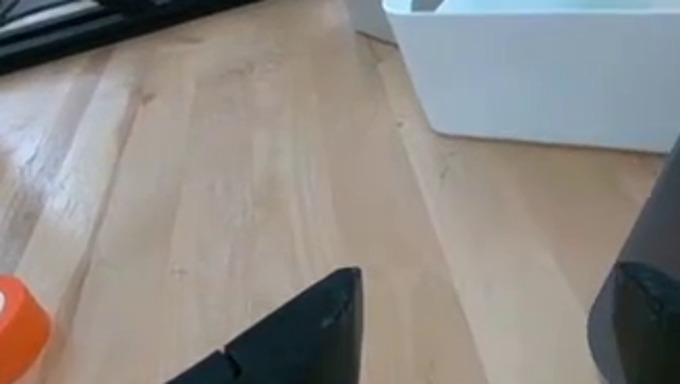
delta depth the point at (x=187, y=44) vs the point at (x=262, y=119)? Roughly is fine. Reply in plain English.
Something like 16 cm.

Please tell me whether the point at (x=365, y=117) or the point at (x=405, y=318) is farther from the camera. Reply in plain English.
Farther: the point at (x=365, y=117)

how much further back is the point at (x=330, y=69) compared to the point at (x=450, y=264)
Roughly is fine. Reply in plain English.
Estimated 20 cm.

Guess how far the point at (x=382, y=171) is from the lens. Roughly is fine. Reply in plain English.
38 cm from the camera.

